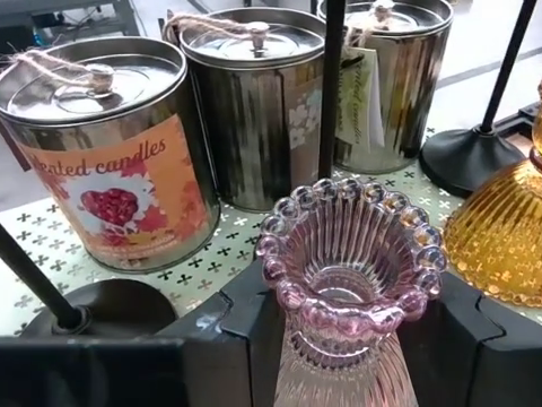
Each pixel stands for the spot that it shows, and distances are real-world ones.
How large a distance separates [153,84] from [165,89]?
0.048 ft

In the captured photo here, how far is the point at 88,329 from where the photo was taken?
0.520ft

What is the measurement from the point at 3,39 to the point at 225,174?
272.3 centimetres

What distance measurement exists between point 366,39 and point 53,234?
0.203 m

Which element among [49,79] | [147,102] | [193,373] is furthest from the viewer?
[49,79]

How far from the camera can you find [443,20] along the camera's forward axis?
20.1cm

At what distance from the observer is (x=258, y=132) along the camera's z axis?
18.8 cm

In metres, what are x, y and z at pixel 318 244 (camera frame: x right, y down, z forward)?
(0.013, 0.011, 0.098)

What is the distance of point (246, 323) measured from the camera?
63 millimetres

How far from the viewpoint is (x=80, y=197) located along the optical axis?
160 mm

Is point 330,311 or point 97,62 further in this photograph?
point 97,62

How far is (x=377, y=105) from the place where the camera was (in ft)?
0.650

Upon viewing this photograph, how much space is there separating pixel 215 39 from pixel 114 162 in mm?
82

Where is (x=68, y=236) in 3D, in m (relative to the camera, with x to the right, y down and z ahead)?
(-0.114, 0.019, 0.216)

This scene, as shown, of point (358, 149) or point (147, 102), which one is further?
point (358, 149)

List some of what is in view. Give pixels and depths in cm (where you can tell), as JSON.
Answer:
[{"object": "pink glass holder", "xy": [348, 282]}, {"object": "amber holder", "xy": [538, 204], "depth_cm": 15.5}]

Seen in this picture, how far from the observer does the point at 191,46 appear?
17.7 cm

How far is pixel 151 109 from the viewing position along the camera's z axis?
5.75 inches
